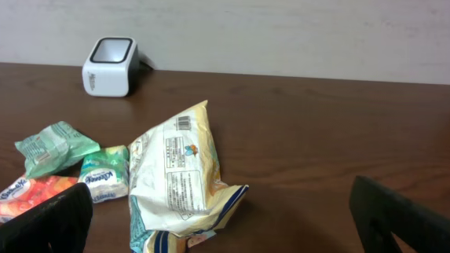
Q: Suppose the teal pack @ 104,167 gets flicked horizontally so it leaves the picture as soon as possible. Does it go left or right?
A: left
Q: Which way, left or right, would I slide the gripper in a photo edit to move it away from the small blue-green packet @ 54,149?
A: right
Q: To measure how far the teal pack @ 104,167 is from the gripper, holding the tape's zero end at the gripper, which way would the tape run as seen from the camera, left or right?
A: left
Q: If objects in the photo were listed from top to bottom, which of the orange packet @ 30,191 or the small blue-green packet @ 54,149 would come later?
A: the orange packet
Q: Which of the orange packet @ 30,191 or the small blue-green packet @ 54,149 survives longer if the picture is cropped downward from its top?
A: the orange packet
Q: Moving sideways, through which edge could the orange packet @ 30,191 leave the frame only after the longer trip: right or left?
A: right
